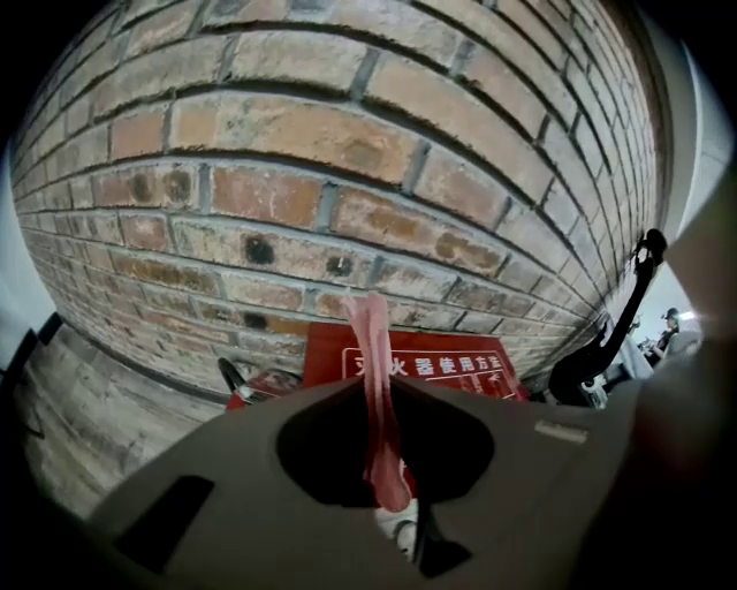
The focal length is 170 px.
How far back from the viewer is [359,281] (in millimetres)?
205

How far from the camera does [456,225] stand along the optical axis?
0.173m

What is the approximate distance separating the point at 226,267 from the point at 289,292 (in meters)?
0.082

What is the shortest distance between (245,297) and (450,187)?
0.269 meters

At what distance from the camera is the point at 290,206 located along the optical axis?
141 millimetres

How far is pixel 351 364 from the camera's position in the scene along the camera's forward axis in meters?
0.180

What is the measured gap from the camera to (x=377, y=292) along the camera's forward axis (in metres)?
0.219

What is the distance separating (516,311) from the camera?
303 mm

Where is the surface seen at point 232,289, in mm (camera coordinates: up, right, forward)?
(3, -178, 186)

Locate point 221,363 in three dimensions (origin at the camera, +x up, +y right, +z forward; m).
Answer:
(-0.115, -0.243, 0.217)

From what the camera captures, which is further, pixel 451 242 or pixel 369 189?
pixel 451 242

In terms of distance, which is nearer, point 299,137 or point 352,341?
point 299,137

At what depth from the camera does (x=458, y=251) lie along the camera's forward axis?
0.196 meters

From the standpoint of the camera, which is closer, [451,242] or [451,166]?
[451,166]

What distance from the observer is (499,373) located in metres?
0.239

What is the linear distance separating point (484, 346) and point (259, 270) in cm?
36.9

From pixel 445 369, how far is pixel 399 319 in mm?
97
